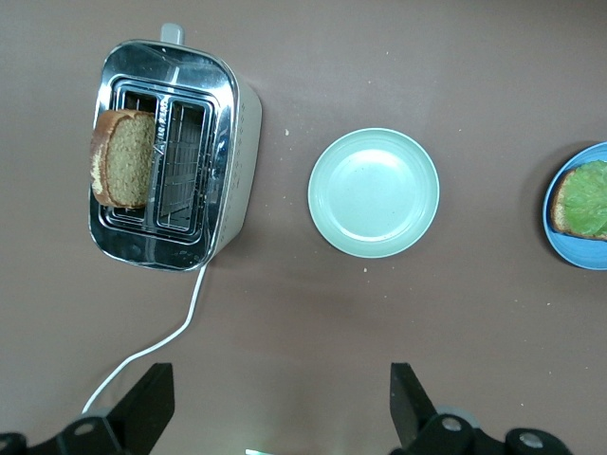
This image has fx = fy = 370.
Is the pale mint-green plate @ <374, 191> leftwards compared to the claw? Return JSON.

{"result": false}

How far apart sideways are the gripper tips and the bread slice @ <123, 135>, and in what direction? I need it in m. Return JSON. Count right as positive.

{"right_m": -0.175}

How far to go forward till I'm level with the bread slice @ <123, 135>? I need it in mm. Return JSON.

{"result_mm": 218}

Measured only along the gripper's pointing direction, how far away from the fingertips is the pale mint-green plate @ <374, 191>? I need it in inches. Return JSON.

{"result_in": 16.4}

